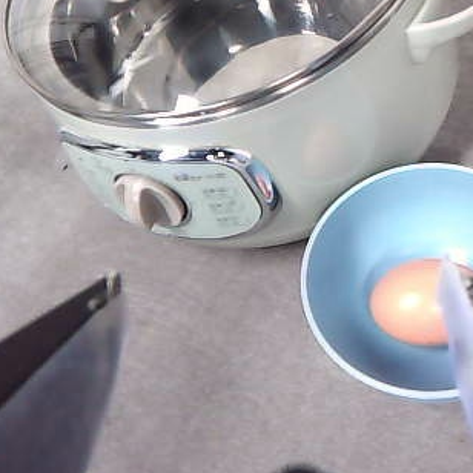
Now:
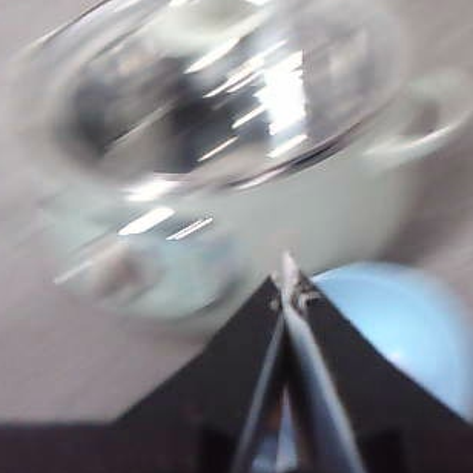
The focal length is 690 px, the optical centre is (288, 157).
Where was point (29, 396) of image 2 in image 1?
hidden
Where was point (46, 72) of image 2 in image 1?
[36, 0]
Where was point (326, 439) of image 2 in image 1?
on the gripper
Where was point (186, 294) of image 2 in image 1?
[224, 224]
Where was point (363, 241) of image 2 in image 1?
[409, 140]
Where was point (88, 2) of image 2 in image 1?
out of view
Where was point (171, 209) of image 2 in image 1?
[190, 141]
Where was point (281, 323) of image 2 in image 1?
on the gripper
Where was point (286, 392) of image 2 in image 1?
on the gripper
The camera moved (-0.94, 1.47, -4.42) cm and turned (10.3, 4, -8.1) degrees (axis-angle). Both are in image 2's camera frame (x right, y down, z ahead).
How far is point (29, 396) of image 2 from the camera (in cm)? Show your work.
Match in image 1: hidden, so can't triangulate
Estimated depth ≈ 42.2 cm
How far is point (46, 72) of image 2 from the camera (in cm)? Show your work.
Match in image 1: (36, 0)
Lens distortion: small
Without the rotation = (36, 0) rotated by (-10.3, -4, 8.1) degrees = (4, 87)
Shift in x = 4 - 46 = -42 px
Pixels from centre = 4 - 288 = -284 px
Depth = (focal length · move right - pixels from centre · move ahead) / shift = (690 · (-0.94) - (-284) · (-4.42)) / (-42) = (-648.6 - 1255.28) / (-42) = -1903.88 / (-42) = 45.3 cm
